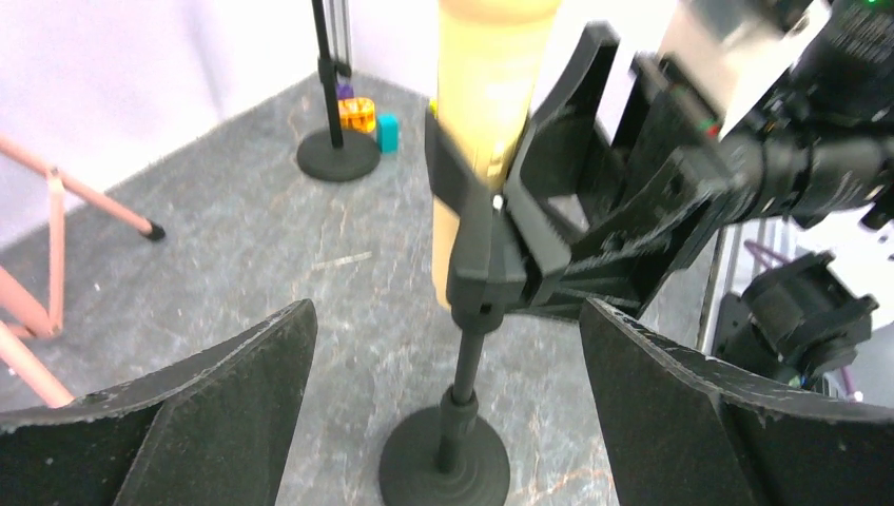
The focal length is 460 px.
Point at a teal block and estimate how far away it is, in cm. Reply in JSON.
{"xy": [386, 121], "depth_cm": 63.5}
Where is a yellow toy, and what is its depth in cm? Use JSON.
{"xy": [355, 108], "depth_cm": 67.8}
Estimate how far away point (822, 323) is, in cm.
35.7
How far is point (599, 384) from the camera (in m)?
0.13
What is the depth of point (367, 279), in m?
0.51
